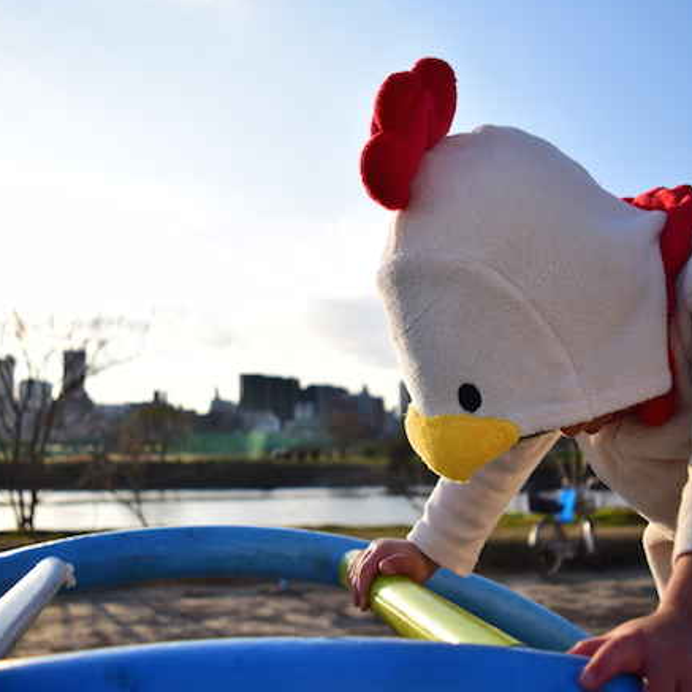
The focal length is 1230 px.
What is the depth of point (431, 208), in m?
0.86
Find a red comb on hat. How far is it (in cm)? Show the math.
Position in the image: (407, 129)
Edge pixels: (376, 200), (437, 59)
Size in pixels = √((437 - 376)² + (200 - 59)²) = 154 px
Actual size ≈ 11.3 cm
Depth = focal length · actual size / size in pixels = 1230 · 11.3 / 154 = 90.3 cm
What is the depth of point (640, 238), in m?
0.89
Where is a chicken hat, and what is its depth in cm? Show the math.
Position in the image: (507, 281)
Edge pixels: (412, 72), (574, 423)
Size in pixels = √((574 - 412)² + (423 - 72)²) = 387 px
Actual size ≈ 26.8 cm
Depth = focal length · actual size / size in pixels = 1230 · 26.8 / 387 = 85.2 cm
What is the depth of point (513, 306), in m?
0.83
